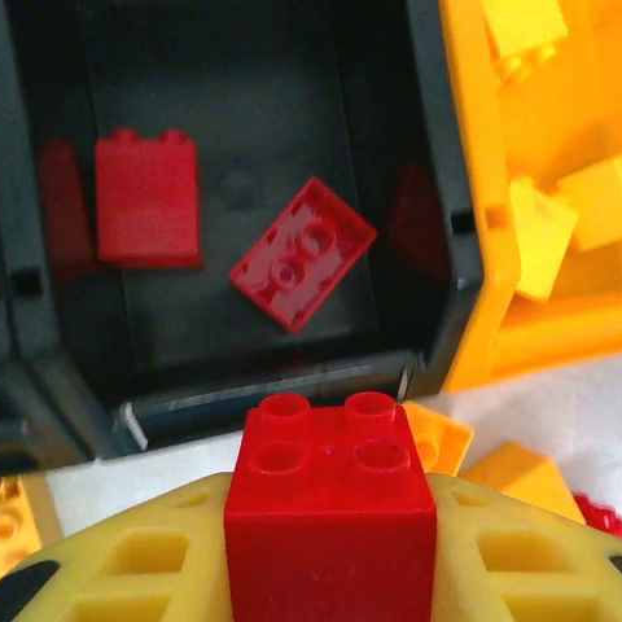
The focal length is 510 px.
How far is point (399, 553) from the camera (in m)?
0.067
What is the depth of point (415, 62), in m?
0.138
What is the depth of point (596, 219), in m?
0.210
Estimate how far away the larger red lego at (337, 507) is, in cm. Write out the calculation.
Physical size ≈ 2.8 cm
Edge pixels: (226, 507), (434, 507)
Apparent size = 434 - 226 = 208 px
Distance from the camera = focal length · physical size / apparent size = 510 · 2.8 / 208 = 6.9 cm
